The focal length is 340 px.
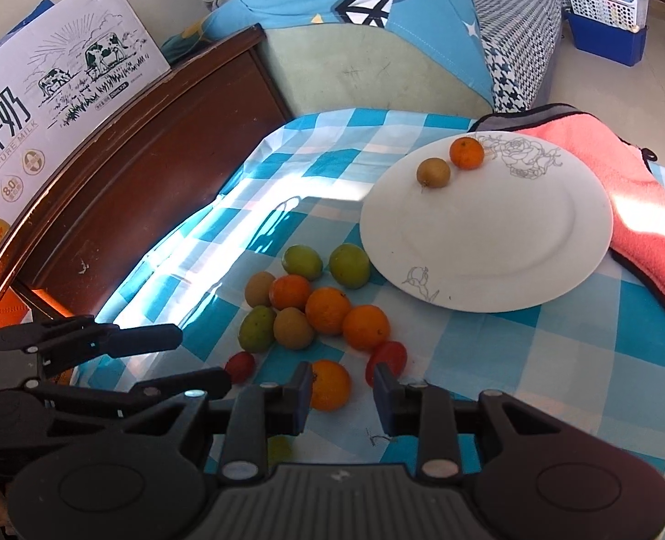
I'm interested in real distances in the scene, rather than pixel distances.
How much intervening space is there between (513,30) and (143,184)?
0.69 m

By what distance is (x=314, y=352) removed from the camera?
0.757ft

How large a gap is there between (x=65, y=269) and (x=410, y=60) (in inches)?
18.27

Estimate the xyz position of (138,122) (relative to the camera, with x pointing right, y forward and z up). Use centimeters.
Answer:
(-22.1, 31.8, 17.1)

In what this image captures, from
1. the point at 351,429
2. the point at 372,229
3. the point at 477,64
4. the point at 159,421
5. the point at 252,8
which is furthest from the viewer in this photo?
the point at 252,8

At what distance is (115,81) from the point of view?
32.4 cm

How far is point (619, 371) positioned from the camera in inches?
5.56

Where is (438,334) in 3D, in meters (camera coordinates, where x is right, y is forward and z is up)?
(0.066, 0.203, -0.039)

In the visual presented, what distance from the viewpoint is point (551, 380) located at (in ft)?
0.52

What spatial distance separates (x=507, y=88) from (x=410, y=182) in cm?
26.6

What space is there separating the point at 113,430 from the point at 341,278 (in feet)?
0.63

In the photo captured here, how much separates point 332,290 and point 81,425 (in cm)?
16.9

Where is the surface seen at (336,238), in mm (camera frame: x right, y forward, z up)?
(3, 298, 27)

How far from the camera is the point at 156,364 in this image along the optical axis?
287 millimetres

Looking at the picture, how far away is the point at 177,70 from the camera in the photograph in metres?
0.35

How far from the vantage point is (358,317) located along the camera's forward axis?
0.21 m

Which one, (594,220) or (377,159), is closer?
(594,220)

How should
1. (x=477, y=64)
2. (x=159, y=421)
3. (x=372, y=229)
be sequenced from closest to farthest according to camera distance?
(x=159, y=421) < (x=372, y=229) < (x=477, y=64)

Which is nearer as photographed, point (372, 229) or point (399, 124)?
point (372, 229)

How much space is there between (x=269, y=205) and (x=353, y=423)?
10.31 inches

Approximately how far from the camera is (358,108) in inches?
17.37

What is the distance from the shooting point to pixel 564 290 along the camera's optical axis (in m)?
0.17
